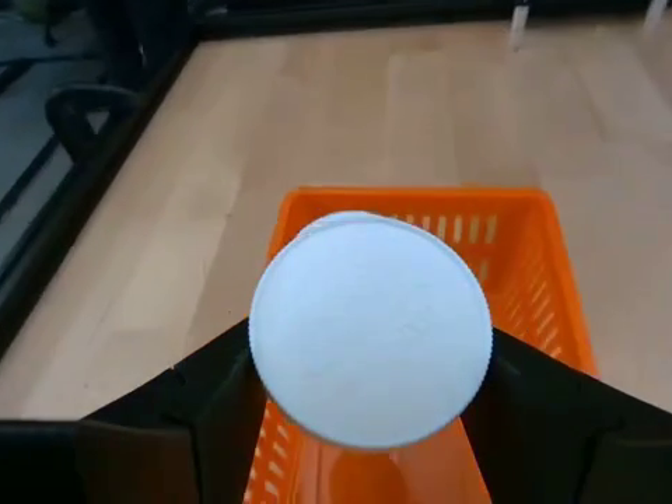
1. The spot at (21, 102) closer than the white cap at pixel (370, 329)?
no
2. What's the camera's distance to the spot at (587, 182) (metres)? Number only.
0.275
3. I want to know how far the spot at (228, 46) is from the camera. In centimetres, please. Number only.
44.2
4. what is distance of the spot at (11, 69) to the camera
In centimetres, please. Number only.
233.9
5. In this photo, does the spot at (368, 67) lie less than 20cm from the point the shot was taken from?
no
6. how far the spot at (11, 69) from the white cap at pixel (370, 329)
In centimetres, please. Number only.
303.9
